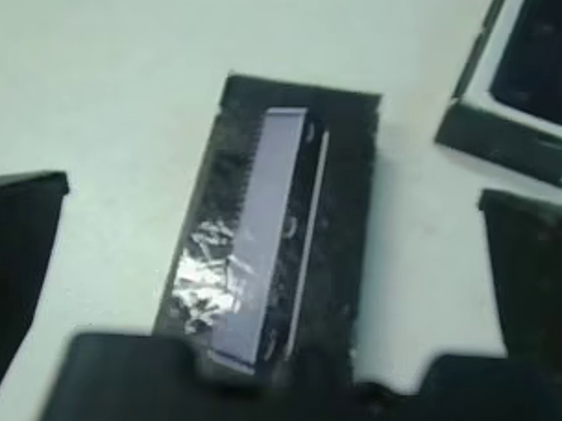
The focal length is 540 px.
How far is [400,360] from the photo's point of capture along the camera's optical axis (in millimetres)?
174

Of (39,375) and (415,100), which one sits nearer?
(39,375)

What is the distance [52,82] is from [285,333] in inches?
5.65

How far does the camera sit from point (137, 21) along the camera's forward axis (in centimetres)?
23.7

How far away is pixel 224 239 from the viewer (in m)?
0.168

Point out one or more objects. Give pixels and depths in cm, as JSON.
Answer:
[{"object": "lid", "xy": [278, 226], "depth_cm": 17.1}]

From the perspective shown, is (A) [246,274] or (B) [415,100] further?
(B) [415,100]

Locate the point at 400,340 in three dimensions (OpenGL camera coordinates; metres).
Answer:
(0.039, -0.043, -0.177)

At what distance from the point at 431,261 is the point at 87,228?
0.398 ft

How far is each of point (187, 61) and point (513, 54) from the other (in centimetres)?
12.8

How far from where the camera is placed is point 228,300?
0.158 metres

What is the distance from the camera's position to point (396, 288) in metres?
0.186

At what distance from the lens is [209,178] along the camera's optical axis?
0.590ft

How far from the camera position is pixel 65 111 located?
213 millimetres

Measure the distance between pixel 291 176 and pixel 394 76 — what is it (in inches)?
3.12

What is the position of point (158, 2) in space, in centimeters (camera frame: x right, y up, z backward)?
(-5.4, 9.0, -24.2)

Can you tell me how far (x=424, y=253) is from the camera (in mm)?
193
